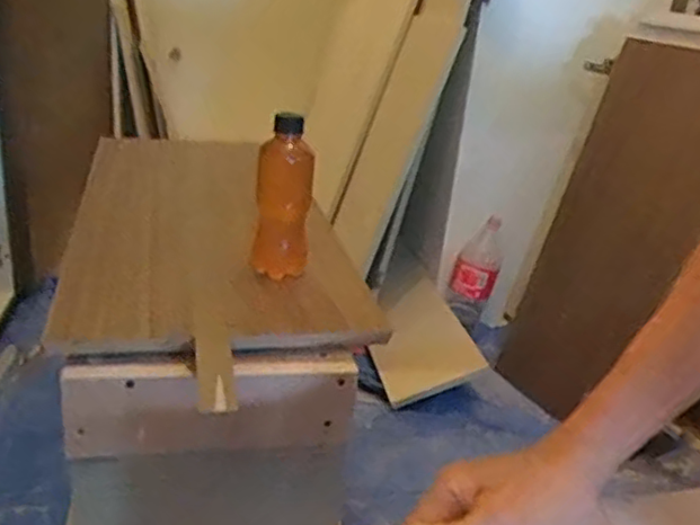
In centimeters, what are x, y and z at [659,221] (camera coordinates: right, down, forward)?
(57.6, -7.6, 132.3)

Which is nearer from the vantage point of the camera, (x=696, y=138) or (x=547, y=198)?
(x=696, y=138)

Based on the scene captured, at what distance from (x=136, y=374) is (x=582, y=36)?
4.201 feet

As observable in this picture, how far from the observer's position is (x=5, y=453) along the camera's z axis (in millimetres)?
1102

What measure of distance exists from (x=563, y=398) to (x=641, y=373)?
36.83 inches

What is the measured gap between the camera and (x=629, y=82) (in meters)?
1.368

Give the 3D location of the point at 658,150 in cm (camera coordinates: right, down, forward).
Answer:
(56.8, -20.6, 131.0)

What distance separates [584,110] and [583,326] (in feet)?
1.713

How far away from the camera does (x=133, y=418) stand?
0.607m

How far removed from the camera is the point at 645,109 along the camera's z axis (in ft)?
4.358

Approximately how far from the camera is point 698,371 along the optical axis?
433 millimetres

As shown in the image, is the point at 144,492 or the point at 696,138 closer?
the point at 144,492

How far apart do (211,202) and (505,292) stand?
747mm

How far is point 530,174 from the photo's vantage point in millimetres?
1570

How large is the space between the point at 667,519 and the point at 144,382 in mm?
411

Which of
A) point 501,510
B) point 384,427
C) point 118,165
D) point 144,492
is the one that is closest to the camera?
point 501,510

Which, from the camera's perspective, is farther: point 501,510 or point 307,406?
point 307,406

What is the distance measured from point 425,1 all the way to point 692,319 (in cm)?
136.8

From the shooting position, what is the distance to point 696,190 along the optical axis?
129.7cm

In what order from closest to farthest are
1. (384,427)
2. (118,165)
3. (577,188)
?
1. (118,165)
2. (384,427)
3. (577,188)

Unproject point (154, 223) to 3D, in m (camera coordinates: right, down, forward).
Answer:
(-0.294, -0.059, 1.074)

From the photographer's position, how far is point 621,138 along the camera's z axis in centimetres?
134.9

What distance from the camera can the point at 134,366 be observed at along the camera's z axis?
23.97 inches
